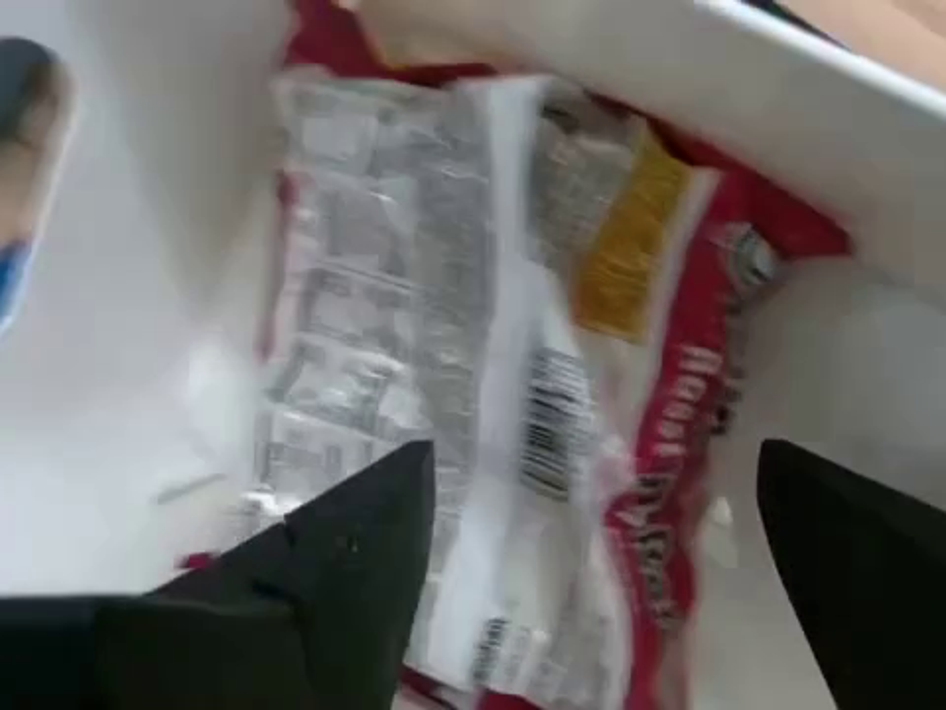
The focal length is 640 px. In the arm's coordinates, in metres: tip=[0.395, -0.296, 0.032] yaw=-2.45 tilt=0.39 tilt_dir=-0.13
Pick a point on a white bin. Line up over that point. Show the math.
White bin: at (77, 413)
Going straight down, the gripper lands at: (634, 431)
Error right in the image ~ -0.155 m
Error up in the image ~ -0.003 m
Image right, in the arm's axes = (cos(yaw), sin(yaw)) = (cos(-2.45), sin(-2.45)) = (-0.770, -0.638)
Image up, in the arm's axes = (-sin(yaw), cos(yaw)) = (0.638, -0.770)
Move = error right * image right + error up * image up = -0.155 * (-0.770, -0.638) + (-0.003) * (0.638, -0.770) = (0.117, 0.101) m
New position = tip + move = (0.395, -0.296) + (0.117, 0.101) = (0.512, -0.195) m
Length of the move = sqrt(0.117**2 + 0.101**2) = 0.155 m
Already lined up (within 0.02 m)? 0.155 >= 0.02, so no
